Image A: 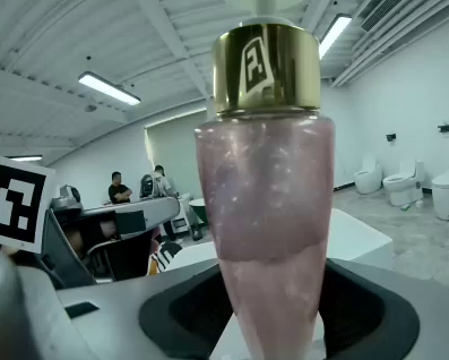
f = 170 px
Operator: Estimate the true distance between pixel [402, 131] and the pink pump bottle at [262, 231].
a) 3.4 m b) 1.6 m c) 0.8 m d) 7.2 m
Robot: a
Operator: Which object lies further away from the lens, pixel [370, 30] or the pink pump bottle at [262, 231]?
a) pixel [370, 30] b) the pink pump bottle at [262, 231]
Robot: a
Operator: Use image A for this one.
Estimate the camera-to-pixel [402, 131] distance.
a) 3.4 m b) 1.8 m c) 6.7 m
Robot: b
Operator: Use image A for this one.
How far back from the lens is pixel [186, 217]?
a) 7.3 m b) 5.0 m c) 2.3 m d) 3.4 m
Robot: d
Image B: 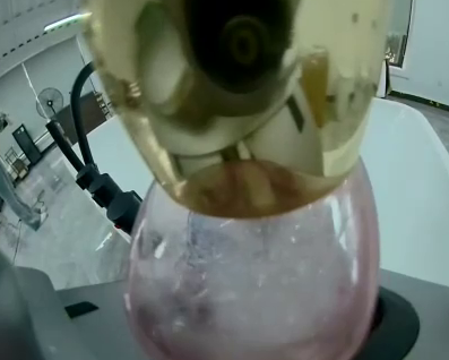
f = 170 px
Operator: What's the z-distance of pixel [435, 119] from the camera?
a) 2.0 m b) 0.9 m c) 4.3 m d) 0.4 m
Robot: b
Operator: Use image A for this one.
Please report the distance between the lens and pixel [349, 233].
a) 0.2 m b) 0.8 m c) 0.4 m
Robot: b
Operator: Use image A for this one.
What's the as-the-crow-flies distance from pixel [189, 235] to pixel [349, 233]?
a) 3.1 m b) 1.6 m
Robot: a
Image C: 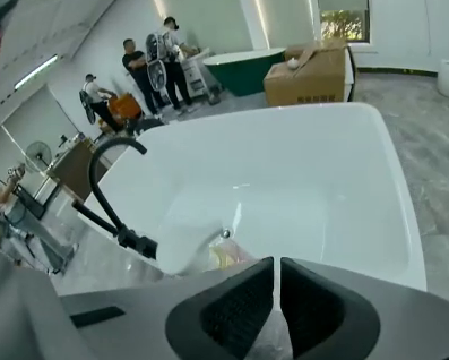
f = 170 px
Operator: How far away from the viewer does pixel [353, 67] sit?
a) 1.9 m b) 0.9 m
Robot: b
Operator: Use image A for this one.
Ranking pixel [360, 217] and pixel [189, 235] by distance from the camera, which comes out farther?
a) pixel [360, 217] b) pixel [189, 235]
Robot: b
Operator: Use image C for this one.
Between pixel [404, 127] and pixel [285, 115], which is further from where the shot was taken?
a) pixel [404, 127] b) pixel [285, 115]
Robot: a
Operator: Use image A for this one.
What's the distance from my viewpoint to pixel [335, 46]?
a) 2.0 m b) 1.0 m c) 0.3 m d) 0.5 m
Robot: a
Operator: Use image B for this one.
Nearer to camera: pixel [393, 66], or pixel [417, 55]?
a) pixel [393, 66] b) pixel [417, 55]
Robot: b
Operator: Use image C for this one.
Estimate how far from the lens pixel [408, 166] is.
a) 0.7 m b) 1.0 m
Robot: a
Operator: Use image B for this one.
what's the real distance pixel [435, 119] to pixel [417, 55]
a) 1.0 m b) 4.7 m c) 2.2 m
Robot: a
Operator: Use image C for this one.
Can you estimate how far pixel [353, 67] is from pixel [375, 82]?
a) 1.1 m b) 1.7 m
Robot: a
